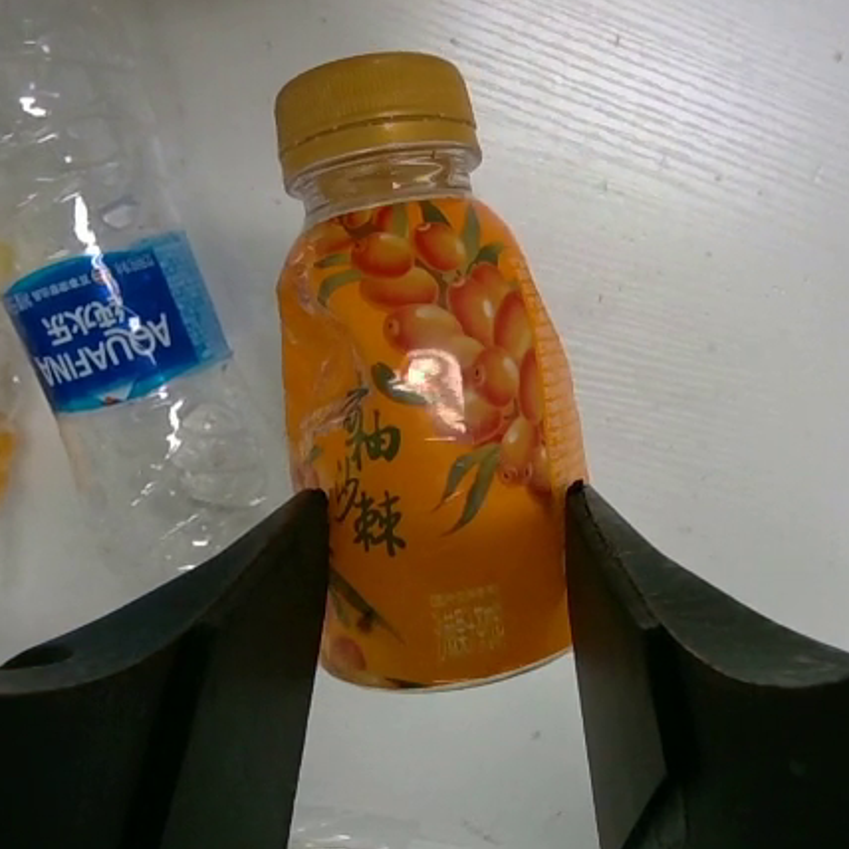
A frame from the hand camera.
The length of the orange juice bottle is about 111 mm.
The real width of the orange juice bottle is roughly 54 mm.
